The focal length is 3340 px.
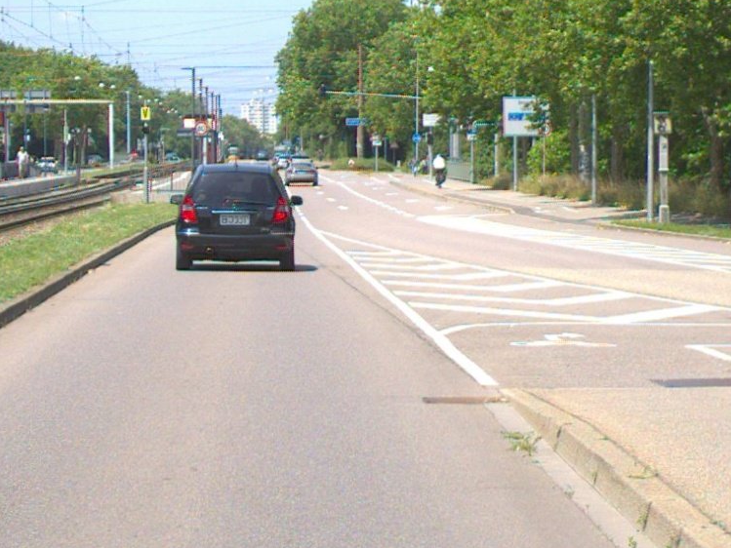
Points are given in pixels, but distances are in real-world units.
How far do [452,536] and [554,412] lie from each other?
627 cm

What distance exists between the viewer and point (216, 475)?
53.2 ft

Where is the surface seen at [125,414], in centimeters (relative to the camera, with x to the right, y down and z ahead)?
(-142, 83, 1981)

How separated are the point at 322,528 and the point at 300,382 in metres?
9.10

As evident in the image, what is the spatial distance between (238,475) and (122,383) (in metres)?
6.64

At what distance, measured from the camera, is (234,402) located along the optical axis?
68.6ft

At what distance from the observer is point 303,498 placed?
15.1 m

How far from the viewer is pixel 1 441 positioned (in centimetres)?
1802

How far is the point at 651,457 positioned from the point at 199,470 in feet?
7.42

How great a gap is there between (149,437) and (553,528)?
4.75 m

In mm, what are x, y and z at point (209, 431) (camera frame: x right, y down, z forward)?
(-884, 889, 18963)

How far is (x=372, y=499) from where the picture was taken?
1516cm

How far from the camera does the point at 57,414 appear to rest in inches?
779

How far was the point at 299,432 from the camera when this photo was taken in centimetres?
1891

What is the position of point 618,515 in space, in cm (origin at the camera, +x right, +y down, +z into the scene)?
(110, 105, 1463)

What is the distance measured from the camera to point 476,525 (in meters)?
14.1

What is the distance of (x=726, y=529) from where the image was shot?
41.8 ft
